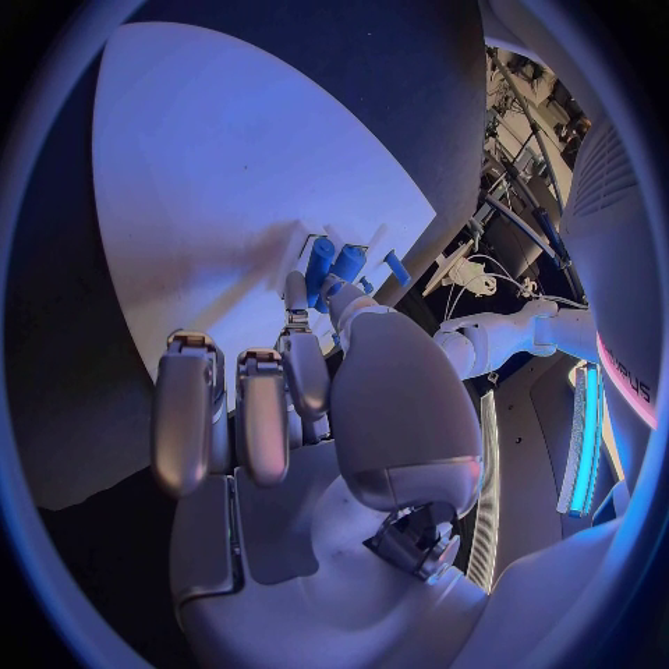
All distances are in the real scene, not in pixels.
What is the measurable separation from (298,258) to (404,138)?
0.122m

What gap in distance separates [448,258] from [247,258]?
1.694 m

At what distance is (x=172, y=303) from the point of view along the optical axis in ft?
0.303

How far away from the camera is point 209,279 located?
104 millimetres

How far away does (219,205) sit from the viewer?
0.251 feet

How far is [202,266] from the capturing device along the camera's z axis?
94 millimetres

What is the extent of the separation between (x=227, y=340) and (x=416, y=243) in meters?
0.349

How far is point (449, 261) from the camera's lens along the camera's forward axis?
135.0 cm

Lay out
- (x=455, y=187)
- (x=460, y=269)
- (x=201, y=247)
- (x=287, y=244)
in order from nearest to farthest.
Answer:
1. (x=201, y=247)
2. (x=287, y=244)
3. (x=455, y=187)
4. (x=460, y=269)

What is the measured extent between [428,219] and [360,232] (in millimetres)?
187

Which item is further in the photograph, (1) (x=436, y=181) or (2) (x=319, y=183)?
(1) (x=436, y=181)

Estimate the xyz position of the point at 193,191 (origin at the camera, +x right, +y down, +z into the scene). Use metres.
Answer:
(-0.062, -0.051, 0.062)

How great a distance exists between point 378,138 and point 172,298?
0.162 m

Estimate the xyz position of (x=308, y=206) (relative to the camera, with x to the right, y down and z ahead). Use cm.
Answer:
(-1.4, -6.9, 11.6)

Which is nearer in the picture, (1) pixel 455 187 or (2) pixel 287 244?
(2) pixel 287 244

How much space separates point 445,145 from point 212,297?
0.861 feet

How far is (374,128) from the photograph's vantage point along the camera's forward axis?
0.311 ft

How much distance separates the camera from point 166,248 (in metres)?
0.069

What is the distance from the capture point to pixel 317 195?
11.3 centimetres

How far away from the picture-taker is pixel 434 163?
16.4 centimetres

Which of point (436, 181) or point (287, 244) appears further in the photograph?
point (436, 181)

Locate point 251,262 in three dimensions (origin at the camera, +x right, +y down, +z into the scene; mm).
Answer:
(-54, -39, 120)

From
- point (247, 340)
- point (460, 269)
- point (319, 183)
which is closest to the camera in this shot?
point (319, 183)
